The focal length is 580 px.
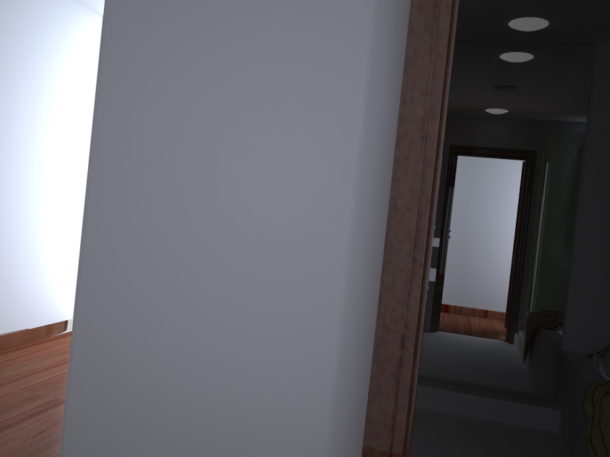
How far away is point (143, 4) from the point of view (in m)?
1.36

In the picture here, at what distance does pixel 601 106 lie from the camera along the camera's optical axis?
3541 millimetres

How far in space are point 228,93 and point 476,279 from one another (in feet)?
9.09

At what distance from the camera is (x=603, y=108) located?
11.6 feet

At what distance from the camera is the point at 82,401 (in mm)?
1403

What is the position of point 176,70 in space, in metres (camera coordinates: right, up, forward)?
(-0.30, 0.37, 1.34)

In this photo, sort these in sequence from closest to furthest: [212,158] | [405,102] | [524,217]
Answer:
1. [405,102]
2. [212,158]
3. [524,217]

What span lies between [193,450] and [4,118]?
309 cm

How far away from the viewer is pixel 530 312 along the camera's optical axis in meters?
3.62

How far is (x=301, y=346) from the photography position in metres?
1.27

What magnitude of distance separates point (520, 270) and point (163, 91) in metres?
2.89

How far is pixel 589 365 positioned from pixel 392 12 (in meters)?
2.71

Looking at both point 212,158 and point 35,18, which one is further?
point 35,18

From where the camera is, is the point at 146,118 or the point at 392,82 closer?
the point at 392,82

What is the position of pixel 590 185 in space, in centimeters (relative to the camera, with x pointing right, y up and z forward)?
(174, 26, 356)

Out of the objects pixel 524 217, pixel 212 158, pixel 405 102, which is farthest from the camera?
pixel 524 217

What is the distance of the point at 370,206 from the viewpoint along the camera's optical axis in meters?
1.23

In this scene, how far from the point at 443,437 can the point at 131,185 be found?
2440 mm

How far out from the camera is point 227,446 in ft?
4.30

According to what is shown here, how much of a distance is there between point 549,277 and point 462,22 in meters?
1.62

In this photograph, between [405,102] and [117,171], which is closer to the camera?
[405,102]

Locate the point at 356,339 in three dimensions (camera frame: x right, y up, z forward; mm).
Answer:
(109, -236, 1240)

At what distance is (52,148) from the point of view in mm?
4119
